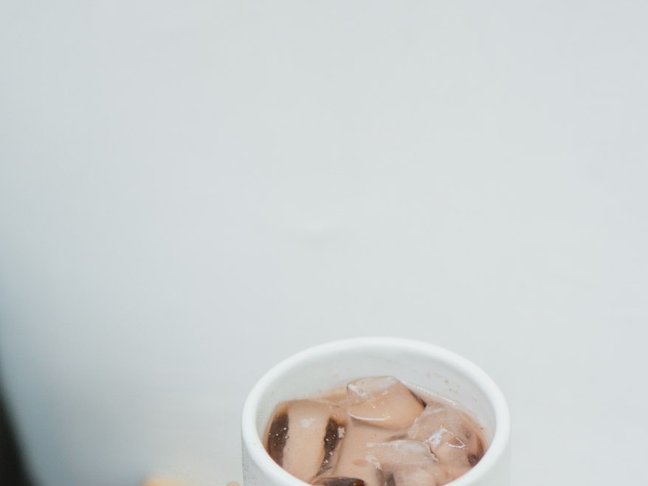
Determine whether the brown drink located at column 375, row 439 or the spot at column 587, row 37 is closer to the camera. the brown drink located at column 375, row 439
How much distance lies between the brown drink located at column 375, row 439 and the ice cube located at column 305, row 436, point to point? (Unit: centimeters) 2.2 centimeters
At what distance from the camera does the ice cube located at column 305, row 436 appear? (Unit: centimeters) 45.8 centimeters
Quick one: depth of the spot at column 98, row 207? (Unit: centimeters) 74.2 centimeters
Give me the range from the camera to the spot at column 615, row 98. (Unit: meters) 0.562 meters
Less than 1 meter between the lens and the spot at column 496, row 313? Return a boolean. true
